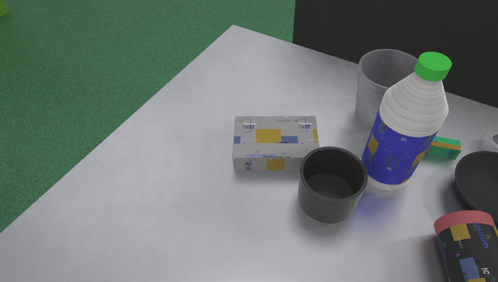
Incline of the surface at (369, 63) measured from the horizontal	81 deg
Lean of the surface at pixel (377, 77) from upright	9 deg
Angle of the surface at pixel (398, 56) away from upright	9 deg
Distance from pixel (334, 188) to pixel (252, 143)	126 mm
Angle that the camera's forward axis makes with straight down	39 deg
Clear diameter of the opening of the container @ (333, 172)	71 mm
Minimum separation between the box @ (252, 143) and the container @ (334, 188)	4 mm
